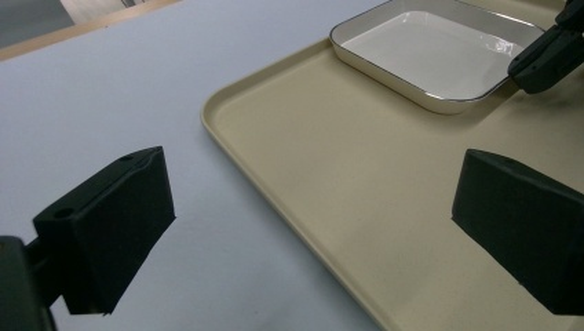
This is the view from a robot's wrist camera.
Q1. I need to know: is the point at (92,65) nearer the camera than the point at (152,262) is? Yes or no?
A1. No.

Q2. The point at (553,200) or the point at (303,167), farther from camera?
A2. The point at (303,167).

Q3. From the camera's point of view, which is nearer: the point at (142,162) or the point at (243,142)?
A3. The point at (142,162).

